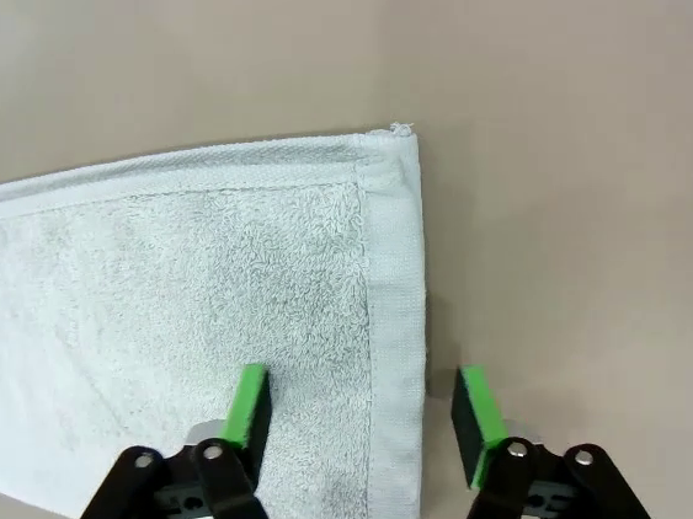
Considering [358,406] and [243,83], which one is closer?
[243,83]

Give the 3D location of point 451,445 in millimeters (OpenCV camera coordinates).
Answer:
(41, 74, 163)

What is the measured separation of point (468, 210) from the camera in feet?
0.454

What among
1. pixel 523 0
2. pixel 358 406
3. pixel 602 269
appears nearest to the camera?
pixel 523 0

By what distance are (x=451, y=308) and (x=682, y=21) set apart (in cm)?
13.9

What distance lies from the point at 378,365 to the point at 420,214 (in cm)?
5.5

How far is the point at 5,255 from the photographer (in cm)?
15.9

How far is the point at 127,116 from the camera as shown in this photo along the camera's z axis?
14.0cm

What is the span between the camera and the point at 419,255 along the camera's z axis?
14.2 centimetres

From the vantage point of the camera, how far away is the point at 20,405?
0.183m

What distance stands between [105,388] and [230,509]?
12.2 cm

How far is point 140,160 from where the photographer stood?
0.470 ft

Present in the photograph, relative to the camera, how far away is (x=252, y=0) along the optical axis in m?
0.126

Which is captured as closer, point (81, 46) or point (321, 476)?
point (81, 46)

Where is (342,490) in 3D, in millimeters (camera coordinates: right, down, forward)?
(-2, 98, 172)

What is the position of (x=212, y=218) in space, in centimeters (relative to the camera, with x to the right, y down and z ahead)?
(-4.5, -1.4, 14.6)

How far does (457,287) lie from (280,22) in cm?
10.4

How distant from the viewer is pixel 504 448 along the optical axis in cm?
9.4

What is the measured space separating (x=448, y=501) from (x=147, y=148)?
185mm

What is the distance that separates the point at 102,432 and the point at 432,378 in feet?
0.503

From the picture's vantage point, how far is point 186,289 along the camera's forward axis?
0.153 meters

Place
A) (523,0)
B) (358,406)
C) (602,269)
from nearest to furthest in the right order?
(523,0) < (602,269) < (358,406)
